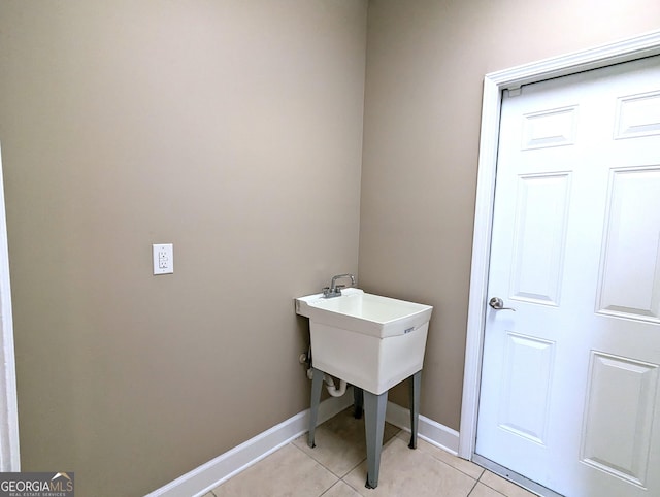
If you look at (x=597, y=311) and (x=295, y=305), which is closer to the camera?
(x=597, y=311)

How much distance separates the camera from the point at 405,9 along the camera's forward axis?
1876mm

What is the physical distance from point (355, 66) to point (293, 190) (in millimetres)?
989

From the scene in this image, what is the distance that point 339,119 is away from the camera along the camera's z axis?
200cm

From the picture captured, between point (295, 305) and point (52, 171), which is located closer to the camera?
point (52, 171)

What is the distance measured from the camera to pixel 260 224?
1.63 m

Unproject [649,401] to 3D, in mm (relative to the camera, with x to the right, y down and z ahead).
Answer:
(1335, 641, 1296)

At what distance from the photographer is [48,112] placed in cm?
102

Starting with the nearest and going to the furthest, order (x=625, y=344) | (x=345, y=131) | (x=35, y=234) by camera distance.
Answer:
(x=35, y=234)
(x=625, y=344)
(x=345, y=131)

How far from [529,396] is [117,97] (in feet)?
7.48

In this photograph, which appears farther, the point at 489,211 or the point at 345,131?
the point at 345,131

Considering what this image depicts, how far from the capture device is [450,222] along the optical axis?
1763 mm

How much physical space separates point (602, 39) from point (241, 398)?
7.64 ft

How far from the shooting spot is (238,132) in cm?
151

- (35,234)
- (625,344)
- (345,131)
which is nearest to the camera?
(35,234)

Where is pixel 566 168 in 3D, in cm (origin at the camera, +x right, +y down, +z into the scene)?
(110, -37, 144)

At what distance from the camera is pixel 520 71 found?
1.48 metres

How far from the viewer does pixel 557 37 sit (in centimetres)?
139

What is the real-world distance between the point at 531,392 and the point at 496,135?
4.37 ft

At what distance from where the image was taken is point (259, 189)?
1.61 m

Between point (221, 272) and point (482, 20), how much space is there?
1.85m

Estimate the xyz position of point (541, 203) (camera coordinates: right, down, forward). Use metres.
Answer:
(1.03, -0.22, 1.51)

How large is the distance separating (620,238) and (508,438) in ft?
3.76
